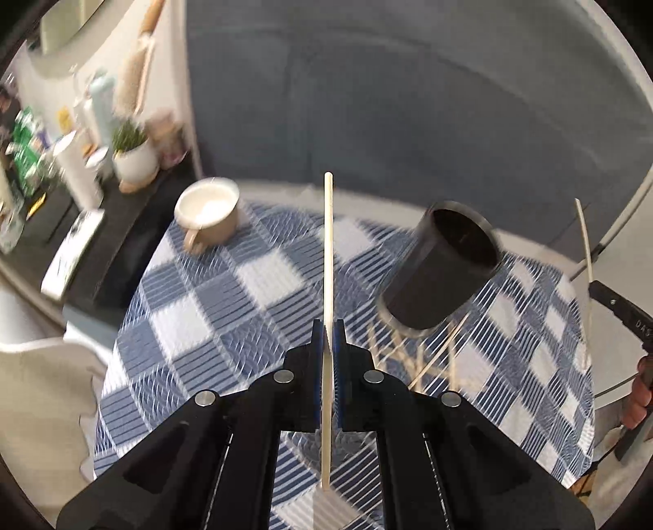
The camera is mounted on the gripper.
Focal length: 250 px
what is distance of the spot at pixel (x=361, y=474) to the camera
22.7 centimetres
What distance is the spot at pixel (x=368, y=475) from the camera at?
22.6 centimetres
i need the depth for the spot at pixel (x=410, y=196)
49.0 centimetres
